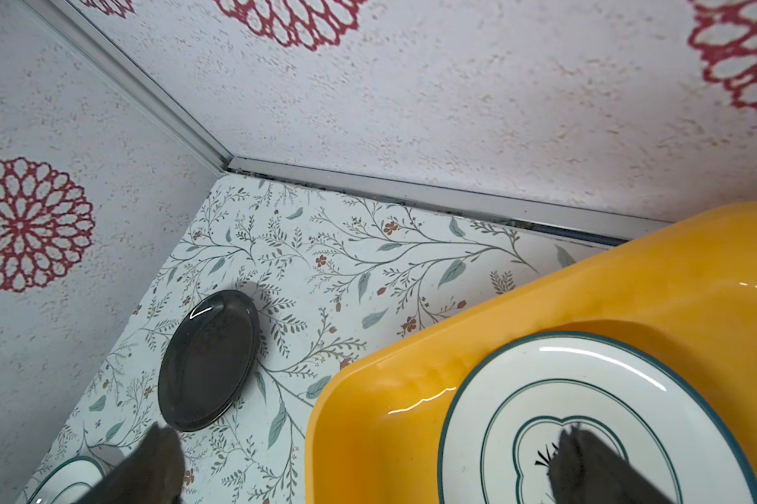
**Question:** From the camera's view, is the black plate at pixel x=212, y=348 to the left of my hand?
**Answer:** yes

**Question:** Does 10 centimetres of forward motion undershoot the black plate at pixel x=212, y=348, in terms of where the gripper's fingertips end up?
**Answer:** yes

